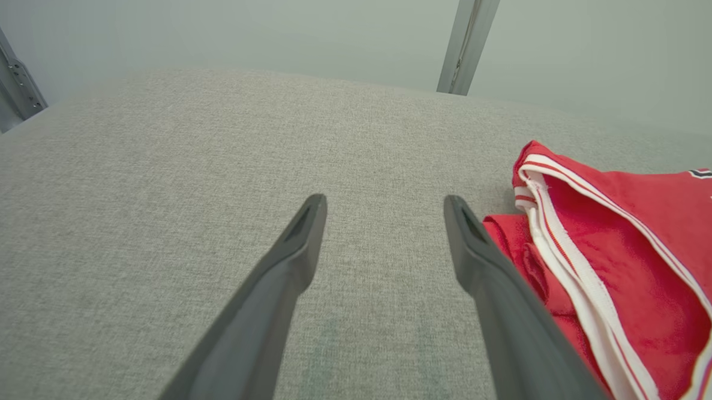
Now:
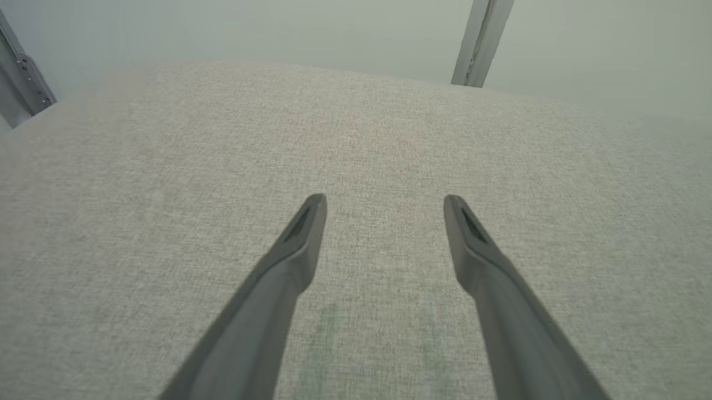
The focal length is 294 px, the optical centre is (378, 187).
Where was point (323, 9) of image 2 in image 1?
[312, 19]
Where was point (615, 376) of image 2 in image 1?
hidden
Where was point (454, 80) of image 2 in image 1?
[439, 88]
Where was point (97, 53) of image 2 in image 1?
[90, 59]
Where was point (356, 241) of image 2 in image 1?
[327, 236]
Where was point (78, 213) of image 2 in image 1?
[67, 210]
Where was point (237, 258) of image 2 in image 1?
[214, 251]
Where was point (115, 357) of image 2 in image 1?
[97, 339]
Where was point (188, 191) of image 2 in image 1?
[171, 190]
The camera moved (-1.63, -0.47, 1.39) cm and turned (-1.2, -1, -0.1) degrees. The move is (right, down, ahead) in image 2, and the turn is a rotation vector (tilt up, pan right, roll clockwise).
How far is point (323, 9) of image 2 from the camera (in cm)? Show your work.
Same point in image 1: (312, 19)
Lens distortion: small
Without the rotation = (312, 19) rotated by (1.2, 1, 0.1) degrees = (317, 11)
Disparity in x = 317 - 323 = -6 px, too small to triangulate
Depth ≈ 57.4 cm
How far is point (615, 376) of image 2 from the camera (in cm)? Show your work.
Same point in image 1: hidden, so can't triangulate
Depth ≈ 13.7 cm
